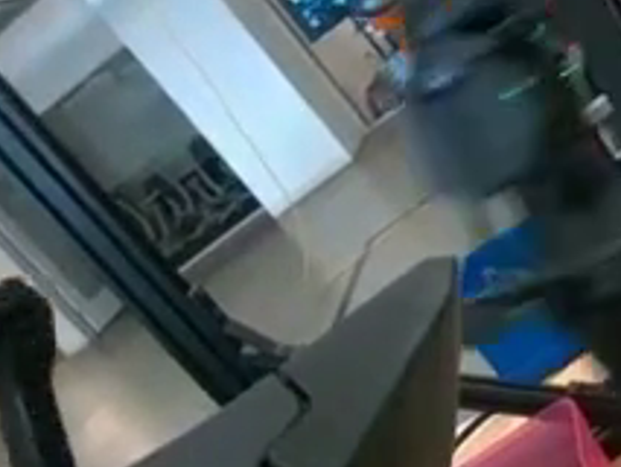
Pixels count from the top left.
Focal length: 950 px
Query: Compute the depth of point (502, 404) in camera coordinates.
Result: 71.7 centimeters
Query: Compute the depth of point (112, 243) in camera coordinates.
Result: 72.4 centimeters
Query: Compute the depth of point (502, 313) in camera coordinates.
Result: 48.1 centimeters
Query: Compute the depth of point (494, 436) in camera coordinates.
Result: 82.8 centimeters
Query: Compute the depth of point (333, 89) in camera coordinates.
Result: 527.3 centimeters
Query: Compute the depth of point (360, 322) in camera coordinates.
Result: 8.6 centimeters
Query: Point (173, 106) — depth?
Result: 547.8 centimeters
